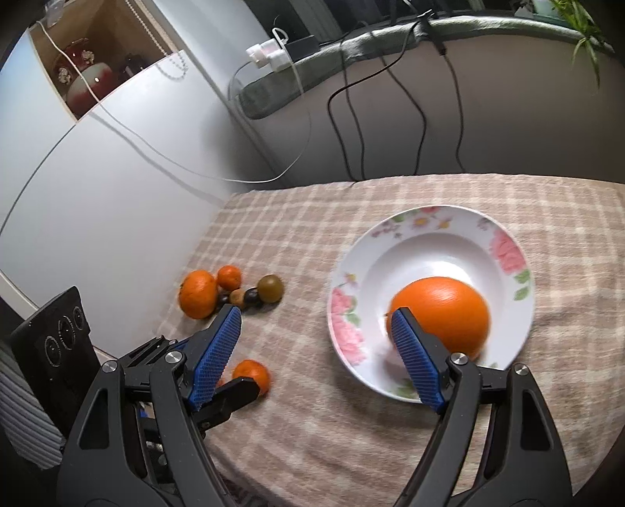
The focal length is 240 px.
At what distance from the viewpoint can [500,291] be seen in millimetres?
153

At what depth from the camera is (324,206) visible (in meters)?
0.36

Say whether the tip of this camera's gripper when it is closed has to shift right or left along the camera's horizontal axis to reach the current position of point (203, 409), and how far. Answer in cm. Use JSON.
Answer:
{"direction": "left", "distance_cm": 6.1}

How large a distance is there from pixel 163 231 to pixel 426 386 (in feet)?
1.69

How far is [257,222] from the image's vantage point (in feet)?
1.39

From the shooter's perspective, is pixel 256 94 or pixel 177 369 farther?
pixel 256 94

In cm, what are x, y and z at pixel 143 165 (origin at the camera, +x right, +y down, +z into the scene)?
(-34.4, -16.3, 37.8)

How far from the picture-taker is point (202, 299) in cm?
29.7

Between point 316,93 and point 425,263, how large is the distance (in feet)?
1.23

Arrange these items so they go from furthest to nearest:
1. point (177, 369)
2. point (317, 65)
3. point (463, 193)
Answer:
point (317, 65) → point (463, 193) → point (177, 369)

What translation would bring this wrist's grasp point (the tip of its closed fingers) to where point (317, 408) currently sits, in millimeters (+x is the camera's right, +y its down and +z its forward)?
(2, 109, 51)

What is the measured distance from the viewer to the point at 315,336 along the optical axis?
23.4 centimetres

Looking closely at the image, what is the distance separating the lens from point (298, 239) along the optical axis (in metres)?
0.34

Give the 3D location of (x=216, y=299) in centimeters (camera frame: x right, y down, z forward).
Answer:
(-14.0, 7.6, 31.8)

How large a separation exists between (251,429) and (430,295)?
214 mm

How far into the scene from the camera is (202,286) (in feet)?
1.00

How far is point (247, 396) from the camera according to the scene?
0.12 meters

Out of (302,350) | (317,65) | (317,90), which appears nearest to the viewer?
(302,350)

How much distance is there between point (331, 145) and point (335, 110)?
0.09 metres

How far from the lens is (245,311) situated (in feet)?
0.99

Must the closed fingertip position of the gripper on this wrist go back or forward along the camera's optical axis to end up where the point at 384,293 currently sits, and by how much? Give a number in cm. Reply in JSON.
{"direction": "forward", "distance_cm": 9.0}

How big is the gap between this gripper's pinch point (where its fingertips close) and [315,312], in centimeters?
12.9

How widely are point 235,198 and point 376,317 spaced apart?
44.0 centimetres

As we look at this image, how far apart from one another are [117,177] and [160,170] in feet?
0.33

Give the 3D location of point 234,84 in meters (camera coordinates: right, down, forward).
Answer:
(-0.210, -0.425, 0.501)

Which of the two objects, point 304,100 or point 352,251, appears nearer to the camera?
point 352,251

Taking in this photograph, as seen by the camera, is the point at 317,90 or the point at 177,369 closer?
the point at 177,369
